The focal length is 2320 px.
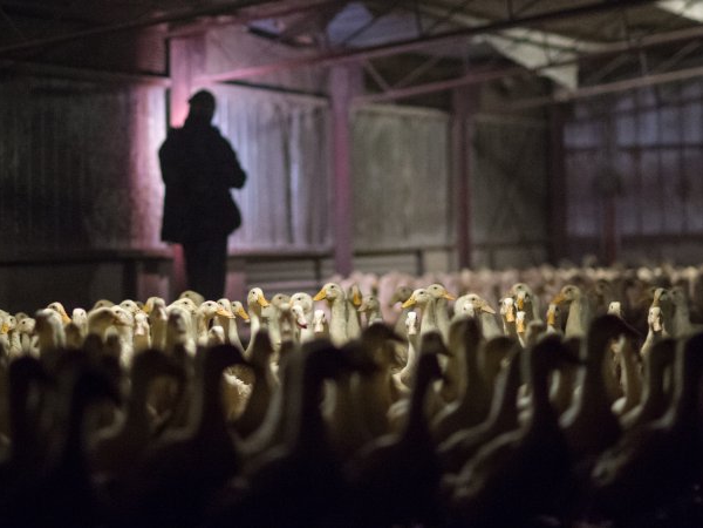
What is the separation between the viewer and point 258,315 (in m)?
16.9

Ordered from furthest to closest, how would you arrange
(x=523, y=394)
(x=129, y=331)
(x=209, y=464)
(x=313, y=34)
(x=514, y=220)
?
(x=514, y=220) → (x=313, y=34) → (x=129, y=331) → (x=523, y=394) → (x=209, y=464)

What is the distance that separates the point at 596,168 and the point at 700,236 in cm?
239

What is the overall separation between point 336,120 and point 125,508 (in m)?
22.4

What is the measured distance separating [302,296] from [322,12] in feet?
39.3

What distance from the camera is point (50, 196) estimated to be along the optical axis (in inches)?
981

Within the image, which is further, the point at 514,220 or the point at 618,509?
the point at 514,220

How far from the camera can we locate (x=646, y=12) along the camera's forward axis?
32.3m

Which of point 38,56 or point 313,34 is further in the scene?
point 313,34

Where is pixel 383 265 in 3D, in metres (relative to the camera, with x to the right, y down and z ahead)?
(0.49, 0.03, 35.16)

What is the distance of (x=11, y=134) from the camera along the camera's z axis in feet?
79.5

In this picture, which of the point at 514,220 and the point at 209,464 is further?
the point at 514,220

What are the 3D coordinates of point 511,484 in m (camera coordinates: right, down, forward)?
(0.69, 0.95, 10.09)

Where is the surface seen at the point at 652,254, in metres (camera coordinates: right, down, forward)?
(5.51, -0.18, 42.61)

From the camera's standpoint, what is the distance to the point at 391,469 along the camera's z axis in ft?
33.1

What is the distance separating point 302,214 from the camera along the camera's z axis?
31.6 metres

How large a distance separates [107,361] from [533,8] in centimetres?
1963

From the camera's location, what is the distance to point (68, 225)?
25226 mm

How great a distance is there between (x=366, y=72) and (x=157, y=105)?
705 centimetres

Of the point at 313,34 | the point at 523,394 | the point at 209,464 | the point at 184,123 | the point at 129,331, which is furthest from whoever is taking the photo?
the point at 313,34

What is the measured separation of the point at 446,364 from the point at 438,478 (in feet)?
11.2

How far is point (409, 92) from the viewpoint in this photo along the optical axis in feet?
102

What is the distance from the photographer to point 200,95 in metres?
22.3
